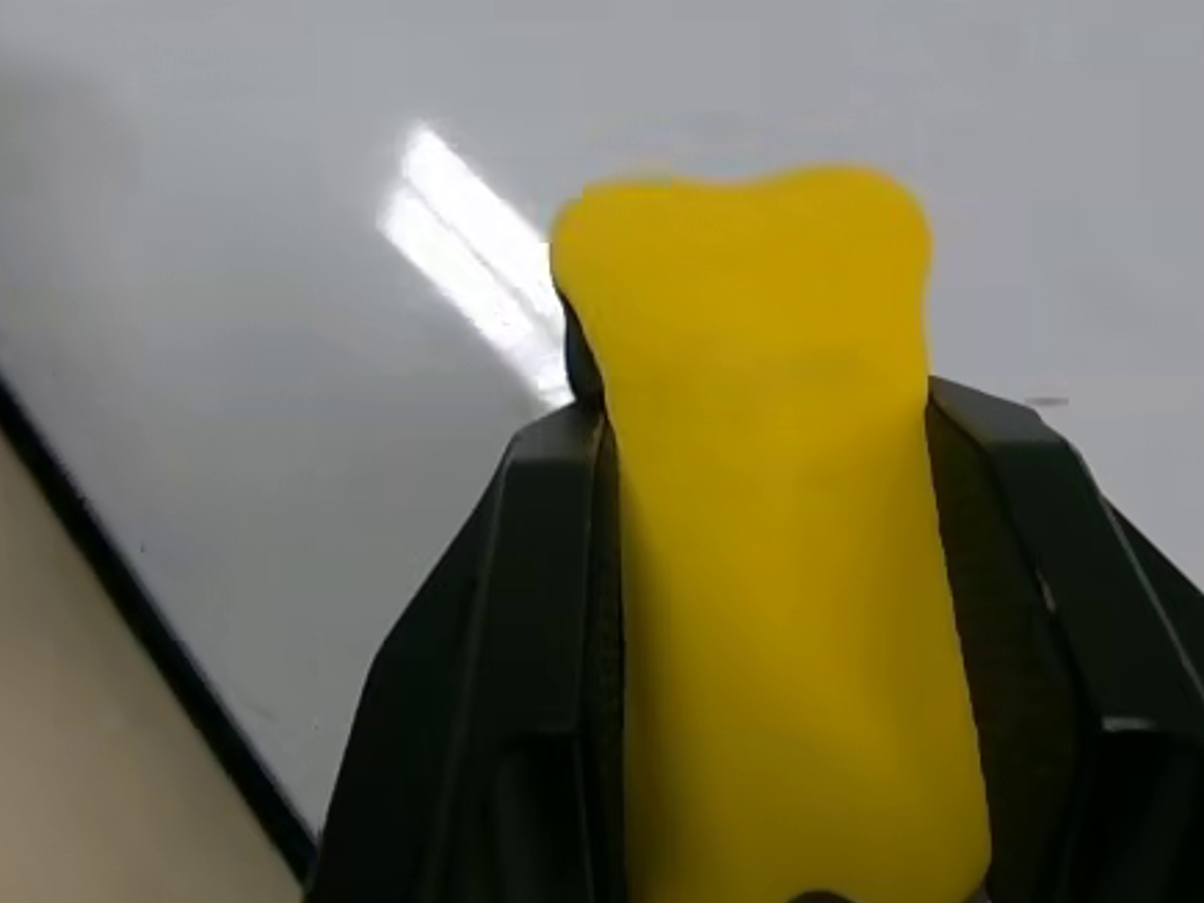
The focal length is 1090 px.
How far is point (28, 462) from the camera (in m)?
0.160
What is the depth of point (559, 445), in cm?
8.6
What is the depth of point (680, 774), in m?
0.082
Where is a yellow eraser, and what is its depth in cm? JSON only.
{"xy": [796, 711], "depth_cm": 8.2}
